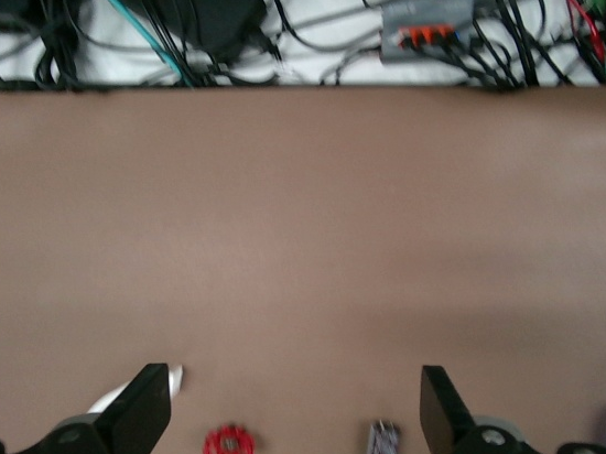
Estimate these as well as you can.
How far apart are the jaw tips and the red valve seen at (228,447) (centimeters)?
~31.2 cm
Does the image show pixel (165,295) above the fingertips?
yes
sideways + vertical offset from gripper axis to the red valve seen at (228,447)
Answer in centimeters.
8.3 cm to the left, 17.9 cm down
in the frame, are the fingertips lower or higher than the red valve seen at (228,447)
higher
